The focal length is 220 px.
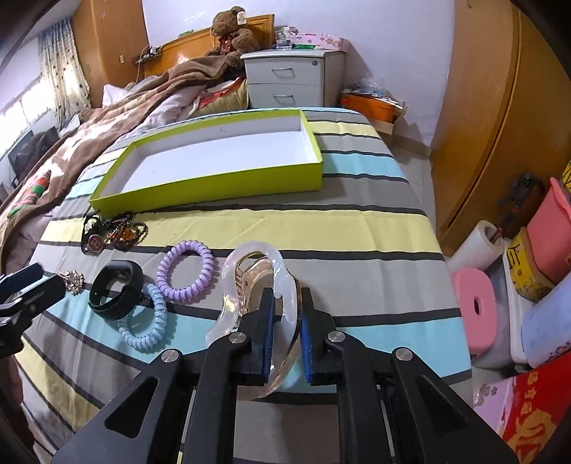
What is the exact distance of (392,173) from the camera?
225 millimetres

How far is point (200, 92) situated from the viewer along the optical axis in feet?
2.62

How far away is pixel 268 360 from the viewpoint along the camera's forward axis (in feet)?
0.23

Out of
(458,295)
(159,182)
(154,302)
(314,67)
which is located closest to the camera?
(154,302)

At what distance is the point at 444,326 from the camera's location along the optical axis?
0.12 m

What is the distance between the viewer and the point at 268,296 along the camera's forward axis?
0.356ft

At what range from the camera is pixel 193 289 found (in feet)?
0.48

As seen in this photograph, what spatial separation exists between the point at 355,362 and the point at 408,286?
0.11m

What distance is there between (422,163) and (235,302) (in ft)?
4.53

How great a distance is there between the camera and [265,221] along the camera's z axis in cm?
18.9

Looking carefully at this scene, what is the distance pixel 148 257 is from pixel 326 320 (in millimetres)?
168

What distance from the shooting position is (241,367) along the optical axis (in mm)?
64

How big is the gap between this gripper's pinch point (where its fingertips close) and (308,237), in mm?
64

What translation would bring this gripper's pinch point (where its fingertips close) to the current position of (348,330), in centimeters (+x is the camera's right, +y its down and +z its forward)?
(4.0, 2.2, 0.1)

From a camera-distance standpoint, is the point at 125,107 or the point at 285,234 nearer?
the point at 285,234

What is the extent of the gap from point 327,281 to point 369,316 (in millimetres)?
39

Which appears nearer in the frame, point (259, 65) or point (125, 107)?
point (259, 65)

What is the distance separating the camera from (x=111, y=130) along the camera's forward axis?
2.114 feet

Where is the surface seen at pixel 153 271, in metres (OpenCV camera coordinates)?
(-0.113, 0.027, 0.165)

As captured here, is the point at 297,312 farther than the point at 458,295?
No

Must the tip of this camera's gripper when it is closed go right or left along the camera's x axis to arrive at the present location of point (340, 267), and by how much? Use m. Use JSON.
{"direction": "right", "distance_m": 0.041}

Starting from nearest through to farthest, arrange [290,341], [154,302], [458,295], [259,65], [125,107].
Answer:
[290,341] < [154,302] < [458,295] < [259,65] < [125,107]

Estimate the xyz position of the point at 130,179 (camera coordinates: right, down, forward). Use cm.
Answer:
(-22.4, -8.8, 25.4)

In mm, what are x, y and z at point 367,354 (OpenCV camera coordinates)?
(29, 40, 65)

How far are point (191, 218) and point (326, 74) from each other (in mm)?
929

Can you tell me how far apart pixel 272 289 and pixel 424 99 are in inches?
55.77

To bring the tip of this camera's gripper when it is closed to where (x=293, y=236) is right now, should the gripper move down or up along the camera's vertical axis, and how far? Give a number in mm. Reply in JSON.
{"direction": "up", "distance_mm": 39}
